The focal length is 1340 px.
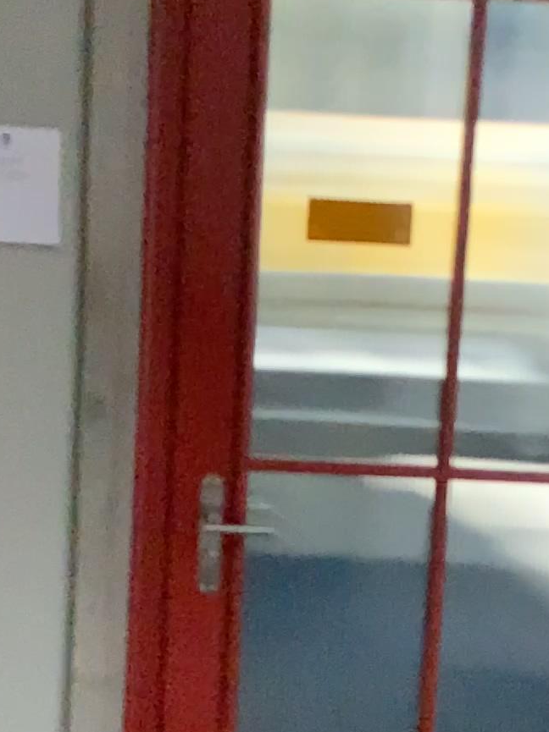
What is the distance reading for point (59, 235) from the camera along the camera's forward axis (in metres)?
2.37

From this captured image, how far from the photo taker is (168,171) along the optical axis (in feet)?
7.95

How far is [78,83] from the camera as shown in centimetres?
232

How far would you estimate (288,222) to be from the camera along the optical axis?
8.01 feet

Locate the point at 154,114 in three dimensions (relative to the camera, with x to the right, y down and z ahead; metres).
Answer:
(-0.21, -0.45, 2.40)

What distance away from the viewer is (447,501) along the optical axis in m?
2.50

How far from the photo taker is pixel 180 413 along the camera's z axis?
2.49 meters

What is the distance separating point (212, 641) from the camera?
8.37 feet

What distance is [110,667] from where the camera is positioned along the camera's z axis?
2.52 metres

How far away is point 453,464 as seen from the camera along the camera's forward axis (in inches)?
97.7
